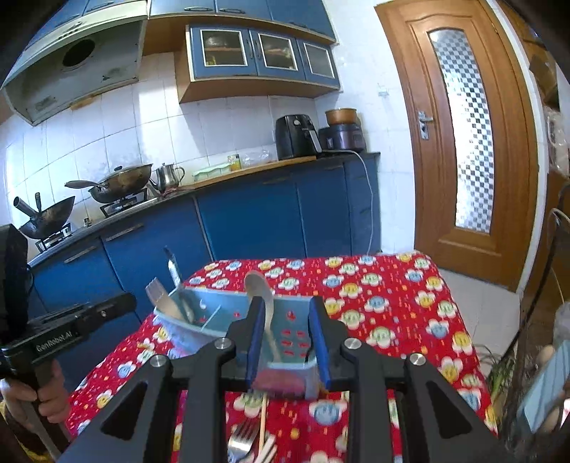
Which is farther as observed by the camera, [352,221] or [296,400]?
[352,221]

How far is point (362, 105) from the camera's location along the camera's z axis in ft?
4.090

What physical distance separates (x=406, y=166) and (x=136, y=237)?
1516 millimetres

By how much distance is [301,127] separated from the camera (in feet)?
3.735

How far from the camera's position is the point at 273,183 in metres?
0.911

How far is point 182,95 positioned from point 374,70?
1226mm

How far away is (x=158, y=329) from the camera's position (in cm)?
34.2

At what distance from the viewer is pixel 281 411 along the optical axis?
0.190m

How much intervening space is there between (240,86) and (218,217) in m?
0.830

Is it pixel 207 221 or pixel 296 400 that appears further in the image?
pixel 207 221

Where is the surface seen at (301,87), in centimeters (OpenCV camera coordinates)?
(10.9, -108.2, 118.1)

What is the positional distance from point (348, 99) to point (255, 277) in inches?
64.37

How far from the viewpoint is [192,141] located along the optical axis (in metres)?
1.090

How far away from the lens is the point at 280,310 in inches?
9.04

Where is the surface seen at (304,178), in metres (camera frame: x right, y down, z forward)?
(0.092, -0.332, 1.016)

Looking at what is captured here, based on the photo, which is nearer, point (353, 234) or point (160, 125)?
point (160, 125)

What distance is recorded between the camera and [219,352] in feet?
0.236

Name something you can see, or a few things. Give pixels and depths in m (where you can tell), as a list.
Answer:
- fork (242,438)
- light-blue utensil holder (217,313): 0.245 m
- broad metal blade (160,294): 0.233 m
- metal rack (529,315)
- spoon (262,288): 0.217 m
- stove (123,203): 0.741 m
